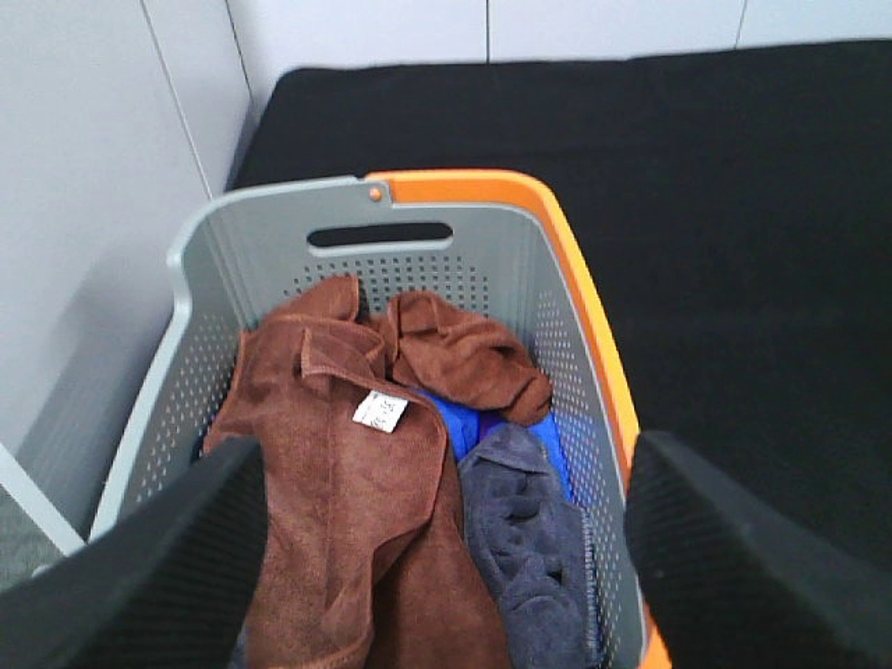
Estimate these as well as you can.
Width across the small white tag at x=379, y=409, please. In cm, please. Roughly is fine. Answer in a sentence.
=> The real width of the small white tag at x=379, y=409 is roughly 3 cm.
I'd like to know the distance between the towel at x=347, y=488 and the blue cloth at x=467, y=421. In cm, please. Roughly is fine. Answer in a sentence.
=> The real-world distance between the towel at x=347, y=488 and the blue cloth at x=467, y=421 is approximately 13 cm.
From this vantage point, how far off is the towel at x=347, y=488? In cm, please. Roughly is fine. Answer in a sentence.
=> In camera coordinates, the towel at x=347, y=488 has a depth of 41 cm.
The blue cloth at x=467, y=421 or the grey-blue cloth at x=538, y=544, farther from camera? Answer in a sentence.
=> Seen from the camera, of the blue cloth at x=467, y=421 and the grey-blue cloth at x=538, y=544 the further one is the blue cloth.
